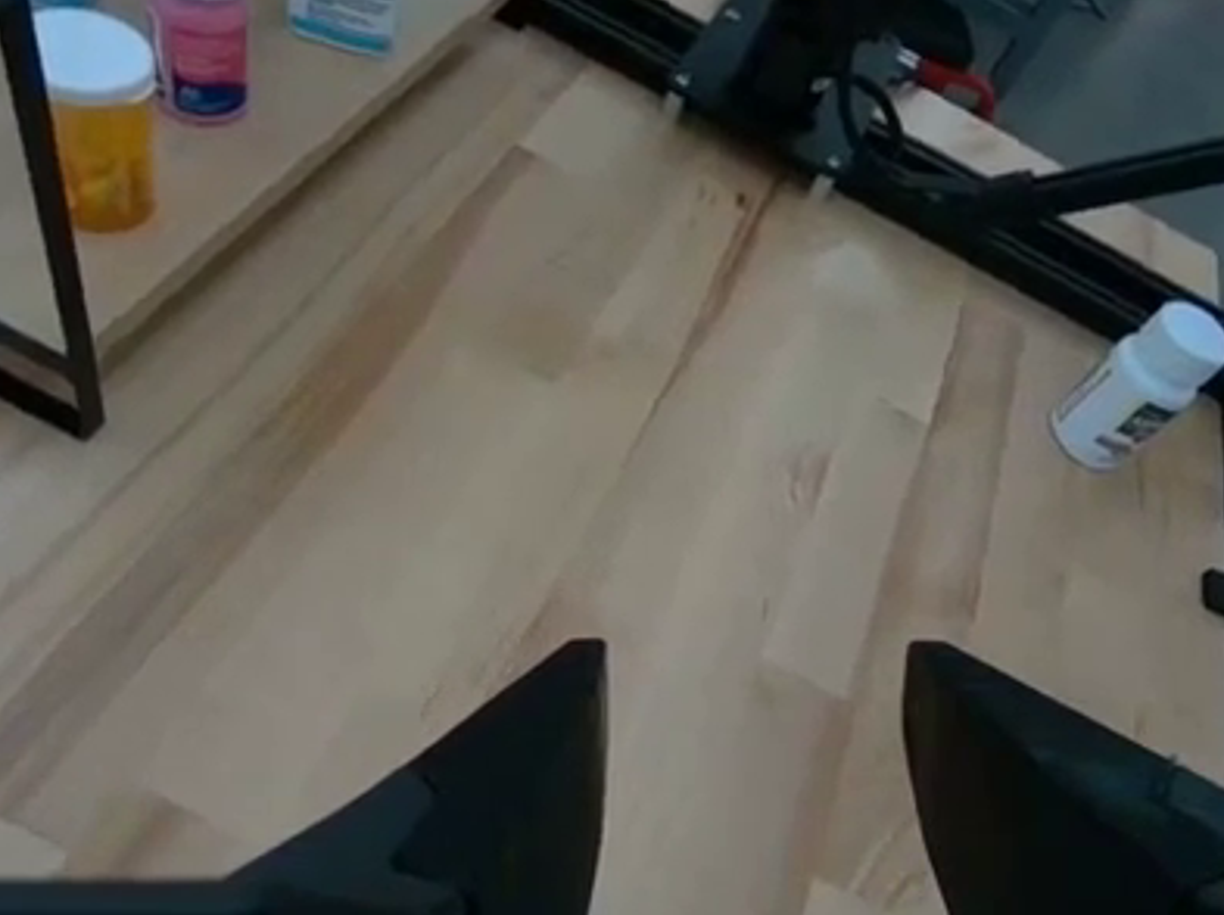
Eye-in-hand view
**The white bottle at <1172, 356> — how wide is it in reality?**
47 mm.

**Do you think the cap at <98, 63> or the white bottle at <1172, 356> is closer to the camera?**
The cap.

